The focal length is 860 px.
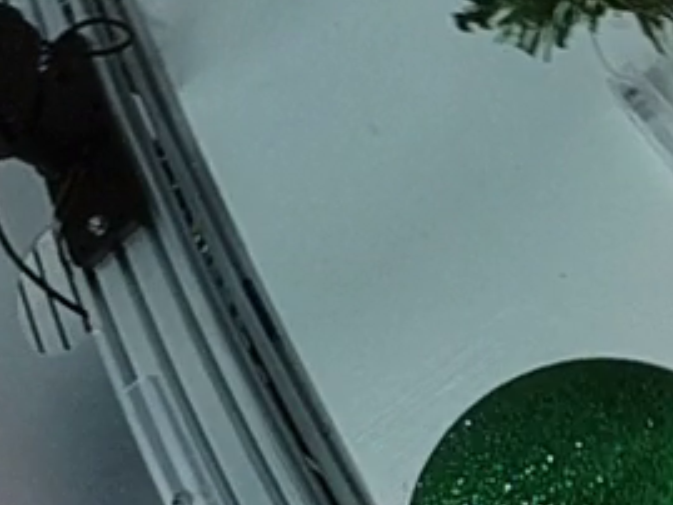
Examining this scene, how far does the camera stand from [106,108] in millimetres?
625

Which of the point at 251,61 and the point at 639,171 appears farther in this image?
the point at 251,61

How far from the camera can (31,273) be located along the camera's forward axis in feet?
2.064

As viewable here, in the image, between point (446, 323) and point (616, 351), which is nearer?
point (616, 351)

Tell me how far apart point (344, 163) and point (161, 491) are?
23.5 cm

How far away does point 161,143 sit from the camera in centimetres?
60.7

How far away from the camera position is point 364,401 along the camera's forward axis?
48.9 cm

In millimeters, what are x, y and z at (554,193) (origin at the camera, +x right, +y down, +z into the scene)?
(120, -32, 464)

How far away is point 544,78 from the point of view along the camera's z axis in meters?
0.484

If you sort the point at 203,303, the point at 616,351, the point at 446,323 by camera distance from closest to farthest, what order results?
the point at 616,351 → the point at 446,323 → the point at 203,303

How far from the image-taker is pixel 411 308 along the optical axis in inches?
19.20

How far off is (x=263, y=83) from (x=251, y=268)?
129 millimetres

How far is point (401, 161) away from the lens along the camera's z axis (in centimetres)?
51.5

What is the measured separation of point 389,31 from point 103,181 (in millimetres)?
227

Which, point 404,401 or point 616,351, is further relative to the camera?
point 404,401

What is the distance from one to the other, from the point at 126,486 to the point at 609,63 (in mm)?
400

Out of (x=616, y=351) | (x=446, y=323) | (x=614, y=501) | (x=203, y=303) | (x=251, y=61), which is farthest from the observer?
(x=251, y=61)

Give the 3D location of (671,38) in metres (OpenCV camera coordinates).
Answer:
(0.189, -0.121, 0.451)

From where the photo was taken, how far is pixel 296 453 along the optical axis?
19.58 inches

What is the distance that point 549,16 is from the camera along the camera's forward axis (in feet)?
0.937

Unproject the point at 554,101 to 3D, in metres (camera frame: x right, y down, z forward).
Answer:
(0.124, -0.087, 0.476)

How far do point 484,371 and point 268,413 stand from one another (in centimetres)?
13.4

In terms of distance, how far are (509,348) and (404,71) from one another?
188mm
